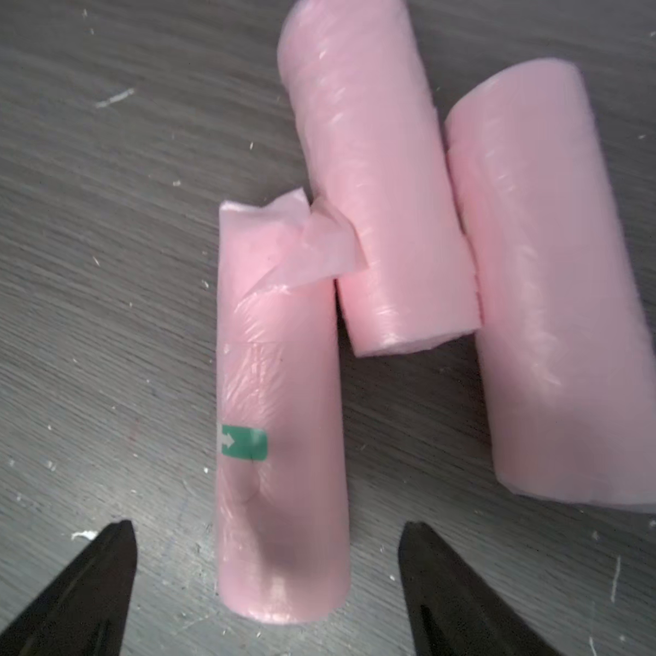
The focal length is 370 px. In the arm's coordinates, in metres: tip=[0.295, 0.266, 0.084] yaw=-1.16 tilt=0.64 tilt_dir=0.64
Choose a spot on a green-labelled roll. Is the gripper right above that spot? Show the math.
Green-labelled roll: at (278, 397)
Where the gripper would land: (288, 510)
Gap right in the picture ~ -0.004 m
Gap up in the picture ~ 0.034 m
Picture right, in the arm's axes = (cos(yaw), sin(yaw)) = (cos(-1.16), sin(-1.16)) = (0.399, -0.917)
Picture up, in the arm's axes = (-sin(yaw), cos(yaw)) = (0.917, 0.399)
Move = gap right * picture right + gap up * picture up = -0.004 * (0.399, -0.917) + 0.034 * (0.917, 0.399) = (0.030, 0.017) m
New position = tip + move = (0.295, 0.266) + (0.030, 0.017) = (0.325, 0.283) m
Length of the move = sqrt(0.030**2 + 0.017**2) = 0.034 m
Lined up (within 0.02 m)? 0.034 >= 0.02, so no
